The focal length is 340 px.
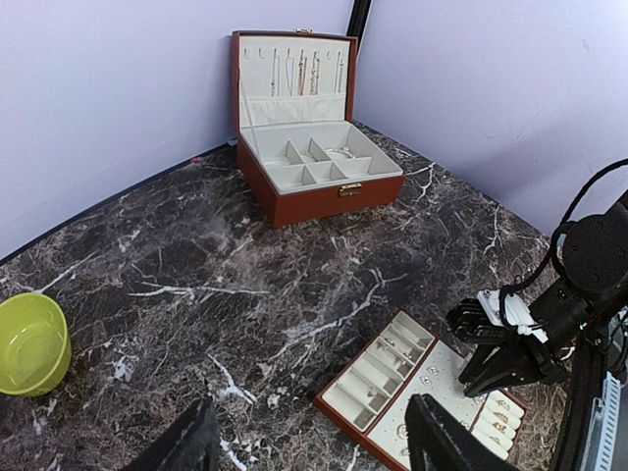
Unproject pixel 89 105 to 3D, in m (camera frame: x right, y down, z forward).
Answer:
(-0.293, -0.178, 0.368)

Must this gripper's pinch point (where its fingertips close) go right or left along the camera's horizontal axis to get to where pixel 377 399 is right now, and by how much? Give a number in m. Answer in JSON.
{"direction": "right", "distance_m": 0.068}

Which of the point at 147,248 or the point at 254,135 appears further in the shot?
the point at 254,135

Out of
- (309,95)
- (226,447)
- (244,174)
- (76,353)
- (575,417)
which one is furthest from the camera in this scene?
(309,95)

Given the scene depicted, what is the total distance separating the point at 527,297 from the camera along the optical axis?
0.464 m

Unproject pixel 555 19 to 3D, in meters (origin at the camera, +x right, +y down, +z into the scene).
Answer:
(0.494, -0.429, 0.438)

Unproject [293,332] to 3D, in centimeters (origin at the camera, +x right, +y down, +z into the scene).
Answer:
(-1.3, 10.6, 36.6)

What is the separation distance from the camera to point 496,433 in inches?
11.07

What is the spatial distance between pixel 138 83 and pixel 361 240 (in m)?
0.402

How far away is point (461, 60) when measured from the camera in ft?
2.035

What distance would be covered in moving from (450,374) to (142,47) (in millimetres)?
571

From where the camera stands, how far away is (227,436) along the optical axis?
272mm

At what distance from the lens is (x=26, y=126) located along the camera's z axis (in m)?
0.305

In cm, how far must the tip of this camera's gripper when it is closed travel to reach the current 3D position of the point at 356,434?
23.1

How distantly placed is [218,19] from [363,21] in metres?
0.423

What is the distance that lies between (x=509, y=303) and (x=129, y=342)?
14.56 inches

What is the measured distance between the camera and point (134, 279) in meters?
0.372

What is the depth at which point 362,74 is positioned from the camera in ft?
2.618

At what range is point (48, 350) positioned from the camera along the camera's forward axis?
272 millimetres

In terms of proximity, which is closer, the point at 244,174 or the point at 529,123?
the point at 244,174

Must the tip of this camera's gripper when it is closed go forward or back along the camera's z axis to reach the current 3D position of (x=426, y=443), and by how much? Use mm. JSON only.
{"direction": "back", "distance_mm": 27}

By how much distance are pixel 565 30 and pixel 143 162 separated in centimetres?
83.0

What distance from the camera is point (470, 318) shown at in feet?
0.783

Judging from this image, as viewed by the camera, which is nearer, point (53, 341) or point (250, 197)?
point (53, 341)

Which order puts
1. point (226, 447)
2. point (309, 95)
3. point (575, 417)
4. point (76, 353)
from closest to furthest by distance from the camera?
point (226, 447)
point (76, 353)
point (575, 417)
point (309, 95)

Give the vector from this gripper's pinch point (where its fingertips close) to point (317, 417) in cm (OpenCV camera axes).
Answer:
(0.9, 12.4, 20.8)

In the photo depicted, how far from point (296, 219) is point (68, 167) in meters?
0.345
